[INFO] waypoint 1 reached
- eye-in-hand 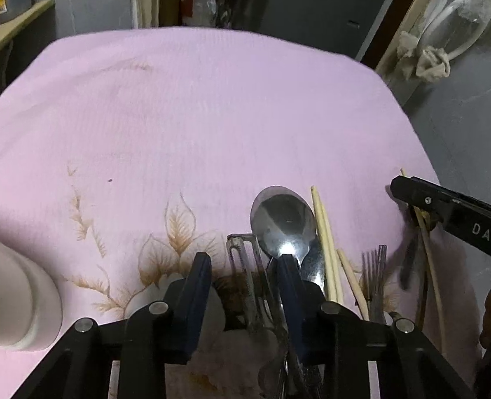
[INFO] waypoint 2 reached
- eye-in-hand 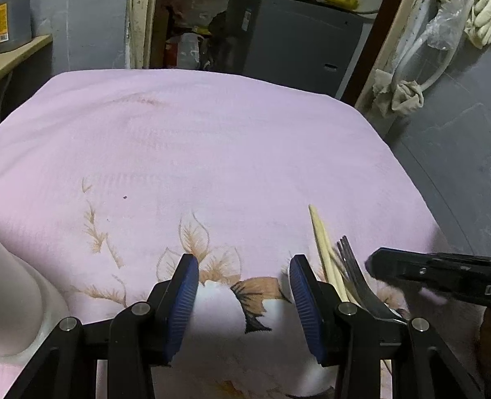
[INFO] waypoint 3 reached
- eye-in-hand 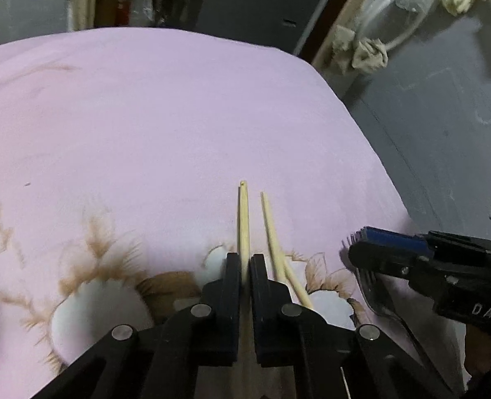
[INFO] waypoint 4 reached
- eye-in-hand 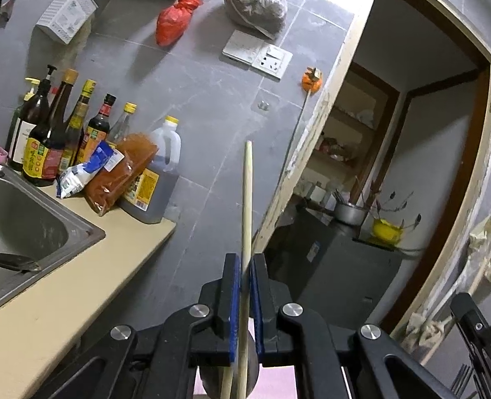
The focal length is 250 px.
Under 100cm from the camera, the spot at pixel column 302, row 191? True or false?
false

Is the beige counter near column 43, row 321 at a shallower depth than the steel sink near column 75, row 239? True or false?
true

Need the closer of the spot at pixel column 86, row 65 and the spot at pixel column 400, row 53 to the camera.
the spot at pixel column 86, row 65

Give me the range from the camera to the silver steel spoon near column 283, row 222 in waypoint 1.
15.3cm

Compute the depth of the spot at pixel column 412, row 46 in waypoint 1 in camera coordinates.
45.7cm

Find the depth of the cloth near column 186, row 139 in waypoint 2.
20.0cm

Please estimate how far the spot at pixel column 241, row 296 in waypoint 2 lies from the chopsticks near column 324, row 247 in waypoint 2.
7.1cm

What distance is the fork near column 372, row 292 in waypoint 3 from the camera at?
15.2cm

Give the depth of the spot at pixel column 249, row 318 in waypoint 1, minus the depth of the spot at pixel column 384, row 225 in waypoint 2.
-7.9cm

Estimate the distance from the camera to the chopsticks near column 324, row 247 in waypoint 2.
16.6cm

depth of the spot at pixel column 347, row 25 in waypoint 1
81.6cm

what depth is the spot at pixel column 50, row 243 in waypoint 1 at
11.6cm

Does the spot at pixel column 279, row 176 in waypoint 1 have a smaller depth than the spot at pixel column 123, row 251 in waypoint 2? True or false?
false

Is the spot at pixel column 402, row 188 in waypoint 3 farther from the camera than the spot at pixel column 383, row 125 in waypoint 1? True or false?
true

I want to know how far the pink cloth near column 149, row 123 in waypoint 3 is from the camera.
15.8cm

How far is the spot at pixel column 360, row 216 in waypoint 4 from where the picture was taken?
137.1cm

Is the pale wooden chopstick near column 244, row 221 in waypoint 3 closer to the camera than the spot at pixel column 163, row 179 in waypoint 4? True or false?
true

